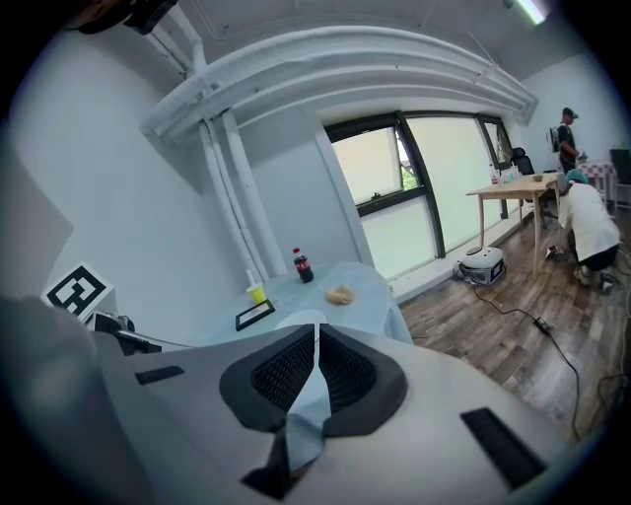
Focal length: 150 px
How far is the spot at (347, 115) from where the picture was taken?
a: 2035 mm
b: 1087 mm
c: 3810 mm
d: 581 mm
b
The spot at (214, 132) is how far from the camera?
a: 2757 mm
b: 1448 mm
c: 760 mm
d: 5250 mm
c
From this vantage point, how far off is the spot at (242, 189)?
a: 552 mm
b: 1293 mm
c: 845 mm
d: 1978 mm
c
